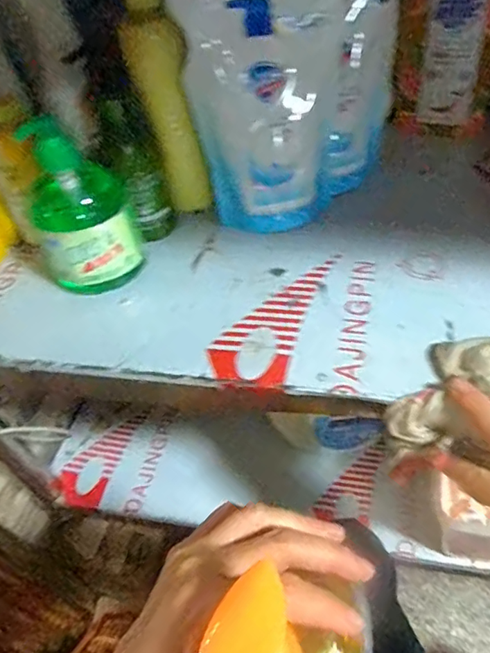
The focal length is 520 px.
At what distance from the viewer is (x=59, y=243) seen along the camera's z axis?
1.497ft

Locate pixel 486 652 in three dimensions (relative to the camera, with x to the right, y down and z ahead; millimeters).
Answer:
(358, 485, 730)

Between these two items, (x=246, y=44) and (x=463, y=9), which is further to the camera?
(x=463, y=9)

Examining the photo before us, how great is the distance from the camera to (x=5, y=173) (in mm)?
505

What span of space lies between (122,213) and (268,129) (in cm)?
14.9

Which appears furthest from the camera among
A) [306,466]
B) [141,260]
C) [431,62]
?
[306,466]

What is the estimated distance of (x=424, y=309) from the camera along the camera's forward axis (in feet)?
1.398

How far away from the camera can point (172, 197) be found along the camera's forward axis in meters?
0.548

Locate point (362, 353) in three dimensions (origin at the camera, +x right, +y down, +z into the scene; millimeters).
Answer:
(92, 21, 398)

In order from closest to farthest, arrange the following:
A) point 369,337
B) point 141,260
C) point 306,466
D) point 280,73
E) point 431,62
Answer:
point 369,337 → point 280,73 → point 141,260 → point 431,62 → point 306,466

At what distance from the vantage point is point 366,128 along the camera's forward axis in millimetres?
542

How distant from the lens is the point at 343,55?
0.473 m

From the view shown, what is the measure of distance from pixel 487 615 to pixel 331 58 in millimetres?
805

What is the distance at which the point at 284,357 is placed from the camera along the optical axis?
409 millimetres

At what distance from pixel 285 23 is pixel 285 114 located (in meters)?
0.069

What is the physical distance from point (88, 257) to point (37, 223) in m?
0.056

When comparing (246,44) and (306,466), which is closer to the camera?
(246,44)

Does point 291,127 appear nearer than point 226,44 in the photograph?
No

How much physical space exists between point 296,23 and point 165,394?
20.25 inches

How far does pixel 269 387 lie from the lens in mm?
385

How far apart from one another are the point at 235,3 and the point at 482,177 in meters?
0.334

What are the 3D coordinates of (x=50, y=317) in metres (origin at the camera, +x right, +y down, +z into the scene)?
(-0.185, -0.008, 0.531)

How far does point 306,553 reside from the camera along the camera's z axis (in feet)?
0.818
